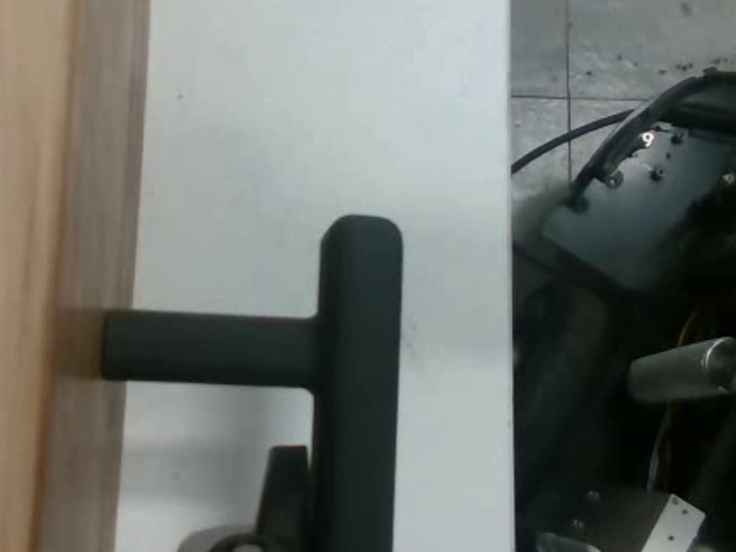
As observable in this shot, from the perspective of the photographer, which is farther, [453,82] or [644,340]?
[644,340]

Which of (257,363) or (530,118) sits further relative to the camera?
(530,118)

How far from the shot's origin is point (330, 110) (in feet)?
0.913

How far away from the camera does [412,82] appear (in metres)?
0.282

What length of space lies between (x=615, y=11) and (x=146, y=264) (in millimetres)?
779

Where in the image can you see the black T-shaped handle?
(361,390)

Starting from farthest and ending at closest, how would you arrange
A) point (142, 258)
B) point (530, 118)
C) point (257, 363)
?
1. point (530, 118)
2. point (142, 258)
3. point (257, 363)

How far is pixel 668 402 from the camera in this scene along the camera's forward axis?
67.3 centimetres

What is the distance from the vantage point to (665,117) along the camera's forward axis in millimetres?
731

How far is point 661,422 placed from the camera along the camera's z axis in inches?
27.13

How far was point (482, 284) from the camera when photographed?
10.92 inches

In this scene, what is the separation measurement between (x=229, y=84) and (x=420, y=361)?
9.0cm

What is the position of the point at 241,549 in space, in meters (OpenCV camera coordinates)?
(-0.016, 0.034, 0.128)

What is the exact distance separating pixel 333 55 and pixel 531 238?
493 mm

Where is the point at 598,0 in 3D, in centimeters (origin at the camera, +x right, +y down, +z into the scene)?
(21.0, -25.1, 95.1)

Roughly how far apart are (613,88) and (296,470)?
2.735 ft

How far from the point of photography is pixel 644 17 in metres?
0.954

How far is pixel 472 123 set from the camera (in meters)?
0.283
